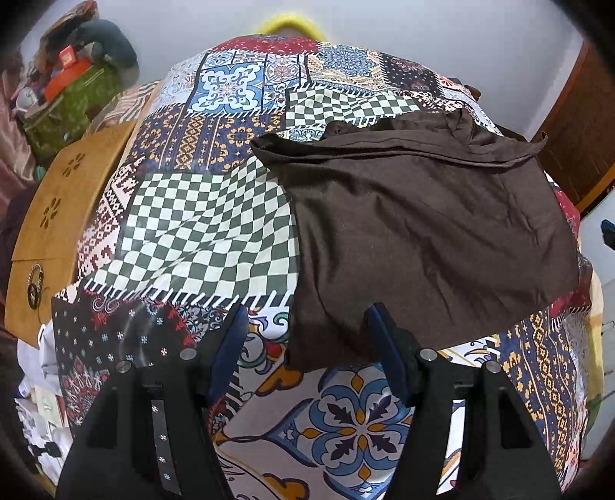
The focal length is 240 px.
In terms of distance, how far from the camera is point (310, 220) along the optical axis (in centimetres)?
16.8

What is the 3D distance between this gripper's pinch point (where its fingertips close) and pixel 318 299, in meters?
0.011

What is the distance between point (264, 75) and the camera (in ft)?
1.131

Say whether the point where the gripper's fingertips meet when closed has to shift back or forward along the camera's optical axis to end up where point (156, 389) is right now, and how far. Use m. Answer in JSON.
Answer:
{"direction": "back", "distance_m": 0.074}

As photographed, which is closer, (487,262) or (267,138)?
(487,262)

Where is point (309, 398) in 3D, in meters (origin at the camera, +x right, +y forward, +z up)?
(0.001, 0.125, -0.093)

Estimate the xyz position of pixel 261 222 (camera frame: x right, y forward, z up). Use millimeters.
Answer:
(-43, 218, 24)

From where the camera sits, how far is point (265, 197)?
0.231 m

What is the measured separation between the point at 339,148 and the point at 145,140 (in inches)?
12.67

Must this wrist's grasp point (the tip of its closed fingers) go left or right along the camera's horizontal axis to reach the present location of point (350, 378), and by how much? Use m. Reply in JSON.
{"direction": "right", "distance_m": 0.027}

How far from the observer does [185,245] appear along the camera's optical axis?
0.722 feet

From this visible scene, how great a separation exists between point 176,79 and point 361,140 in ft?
1.436

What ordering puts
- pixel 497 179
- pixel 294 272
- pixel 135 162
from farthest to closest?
1. pixel 135 162
2. pixel 497 179
3. pixel 294 272

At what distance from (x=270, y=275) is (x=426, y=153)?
17.9cm

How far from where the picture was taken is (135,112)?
0.444 metres

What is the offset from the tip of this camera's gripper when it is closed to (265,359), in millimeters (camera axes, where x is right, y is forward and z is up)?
(-28, 10, -38)

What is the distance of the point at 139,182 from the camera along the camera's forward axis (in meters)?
0.256

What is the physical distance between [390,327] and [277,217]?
0.142m

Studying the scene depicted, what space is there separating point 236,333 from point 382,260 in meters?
0.096

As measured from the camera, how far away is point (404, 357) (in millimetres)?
72

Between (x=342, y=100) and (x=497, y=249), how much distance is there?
32.9 cm

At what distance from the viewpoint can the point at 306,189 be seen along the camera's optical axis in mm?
188

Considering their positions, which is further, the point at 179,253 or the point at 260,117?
the point at 260,117

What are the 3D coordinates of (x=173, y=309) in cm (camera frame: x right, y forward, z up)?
(-10.7, 16.1, -4.8)

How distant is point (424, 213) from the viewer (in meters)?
0.152

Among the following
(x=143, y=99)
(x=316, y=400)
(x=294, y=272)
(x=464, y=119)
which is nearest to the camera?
(x=316, y=400)

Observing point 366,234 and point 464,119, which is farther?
point 464,119
